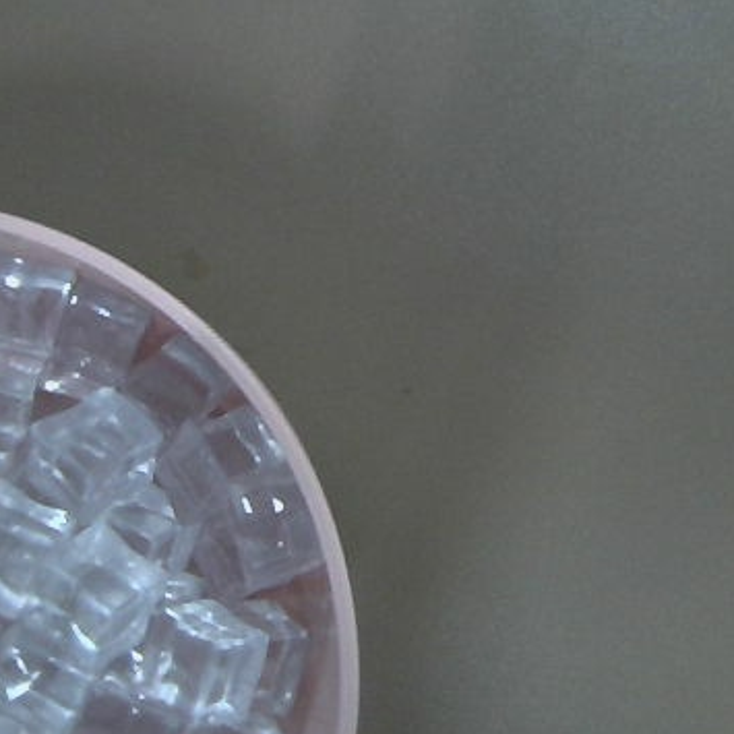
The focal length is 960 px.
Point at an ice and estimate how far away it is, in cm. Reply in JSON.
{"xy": [102, 327], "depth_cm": 24.5}
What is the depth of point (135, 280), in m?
0.20
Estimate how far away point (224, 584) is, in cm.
23.9
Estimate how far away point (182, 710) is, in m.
0.23
